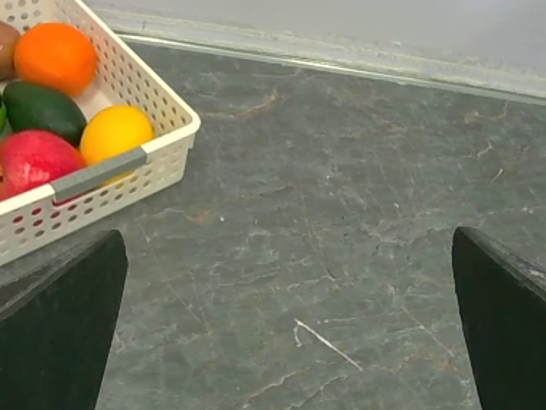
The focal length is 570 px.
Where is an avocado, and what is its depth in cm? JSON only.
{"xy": [36, 107], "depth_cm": 51.2}
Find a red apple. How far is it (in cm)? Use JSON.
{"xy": [31, 158], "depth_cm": 44.8}
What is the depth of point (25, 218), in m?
0.430
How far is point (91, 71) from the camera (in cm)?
58.9
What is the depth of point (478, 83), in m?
0.804
